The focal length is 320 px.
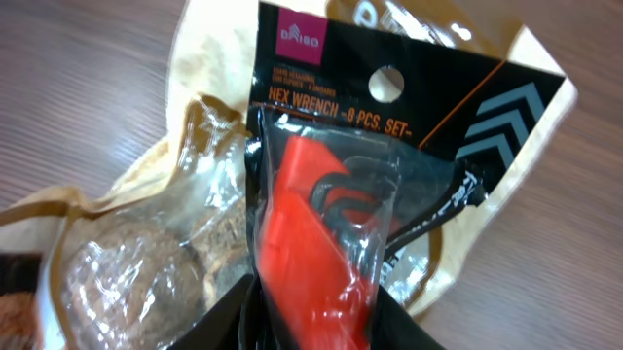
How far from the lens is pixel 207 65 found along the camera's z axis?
12.8 centimetres

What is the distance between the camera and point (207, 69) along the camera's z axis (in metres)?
0.128

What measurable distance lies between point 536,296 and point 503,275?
0.018 m

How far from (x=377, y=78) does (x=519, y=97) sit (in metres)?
0.037

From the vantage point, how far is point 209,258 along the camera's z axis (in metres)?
0.121

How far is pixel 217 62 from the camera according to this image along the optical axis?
0.420 ft

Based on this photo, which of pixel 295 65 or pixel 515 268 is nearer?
pixel 295 65

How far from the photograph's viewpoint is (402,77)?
3.38 inches

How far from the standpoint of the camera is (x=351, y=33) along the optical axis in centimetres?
8.2

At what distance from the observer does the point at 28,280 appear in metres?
0.112

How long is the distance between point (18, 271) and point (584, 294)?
0.752 ft

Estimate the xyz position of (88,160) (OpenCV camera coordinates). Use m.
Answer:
(-0.089, -0.005, 0.126)

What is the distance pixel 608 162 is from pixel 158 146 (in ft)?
0.657

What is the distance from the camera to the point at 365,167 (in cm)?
9.4

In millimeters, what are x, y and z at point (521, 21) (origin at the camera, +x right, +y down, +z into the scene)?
(97, -70, 143)

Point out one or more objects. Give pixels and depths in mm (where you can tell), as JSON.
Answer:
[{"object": "beige clear-window snack bag", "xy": [128, 262]}, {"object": "black-carded hex wrench set pack", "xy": [331, 185], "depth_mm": 89}]

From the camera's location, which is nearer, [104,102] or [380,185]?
[380,185]

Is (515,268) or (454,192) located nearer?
(454,192)
